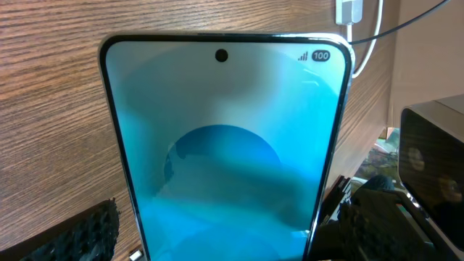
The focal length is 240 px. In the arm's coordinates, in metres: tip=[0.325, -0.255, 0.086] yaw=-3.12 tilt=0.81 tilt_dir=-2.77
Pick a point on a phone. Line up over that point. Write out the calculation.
Phone: at (226, 100)
Going straight down, the gripper lands at: (130, 157)
Error right in the image ≈ -0.012 m (measured parallel to the ground, though from here the point appears right of the landing spot)
Error up in the image ≈ 0.047 m
Image right, in the arm's axes = (cos(yaw), sin(yaw)) = (cos(-3.12), sin(-3.12)) = (-1.000, -0.022)
Image up, in the arm's axes = (-sin(yaw), cos(yaw)) = (0.022, -1.000)
Move = error right × image right + error up × image up = -0.012 × (-1.000, -0.022) + 0.047 × (0.022, -1.000) = (0.013, -0.047) m
New position = tip + move = (0.325, -0.255) + (0.013, -0.047) = (0.338, -0.302) m
Length of the move = √(0.013² + (-0.047)²) = 0.049 m
Lined up to begin with (within 0.02 m)? 0.049 ≥ 0.02, so no
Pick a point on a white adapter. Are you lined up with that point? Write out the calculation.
White adapter: at (351, 15)
Going straight down, the gripper lands at: (130, 157)
Error right in the image ≈ 0.327 m
Error up in the image ≈ 0.153 m
Image right, in the arm's axes = (cos(yaw), sin(yaw)) = (cos(-3.12), sin(-3.12)) = (-1.000, -0.022)
Image up, in the arm's axes = (-sin(yaw), cos(yaw)) = (0.022, -1.000)
Move = error right × image right + error up × image up = 0.327 × (-1.000, -0.022) + 0.153 × (0.022, -1.000) = (-0.324, -0.160) m
New position = tip + move = (0.325, -0.255) + (-0.324, -0.160) = (0.001, -0.415) m
Length of the move = √((-0.324)² + (-0.160)²) = 0.361 m
Lined up (within 0.02 m)? 0.361 ≥ 0.02, so no
